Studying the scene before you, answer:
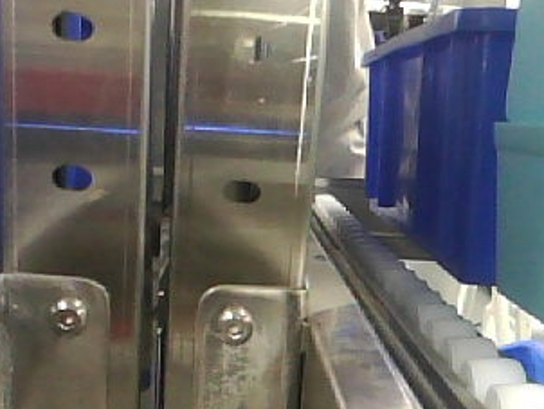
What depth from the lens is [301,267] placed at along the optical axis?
31.8cm

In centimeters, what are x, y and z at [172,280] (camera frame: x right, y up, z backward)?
(-3.4, -2.6, -30.0)

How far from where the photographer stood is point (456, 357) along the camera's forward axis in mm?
421

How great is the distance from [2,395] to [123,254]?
0.08 meters

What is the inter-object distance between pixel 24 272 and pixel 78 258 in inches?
0.95

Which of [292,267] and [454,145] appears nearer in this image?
[292,267]

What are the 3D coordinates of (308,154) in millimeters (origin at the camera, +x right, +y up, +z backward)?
(12, 16, -279)

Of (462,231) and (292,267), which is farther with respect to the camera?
(462,231)

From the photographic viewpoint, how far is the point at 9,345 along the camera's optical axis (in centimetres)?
30.3

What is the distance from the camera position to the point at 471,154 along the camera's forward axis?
52.5cm

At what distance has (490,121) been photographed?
0.51 metres

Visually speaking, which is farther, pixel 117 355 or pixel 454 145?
pixel 454 145

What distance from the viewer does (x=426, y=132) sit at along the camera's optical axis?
2.121 ft

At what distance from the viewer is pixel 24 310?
0.980 feet

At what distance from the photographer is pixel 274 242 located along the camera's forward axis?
300 millimetres

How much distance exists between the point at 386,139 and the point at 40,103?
57.9 centimetres

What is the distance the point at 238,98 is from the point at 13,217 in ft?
0.27

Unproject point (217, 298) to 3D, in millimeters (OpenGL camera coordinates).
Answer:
(-20, -34, -316)

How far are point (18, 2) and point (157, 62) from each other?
0.04 meters

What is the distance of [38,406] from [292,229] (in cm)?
10.6

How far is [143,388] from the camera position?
293 mm
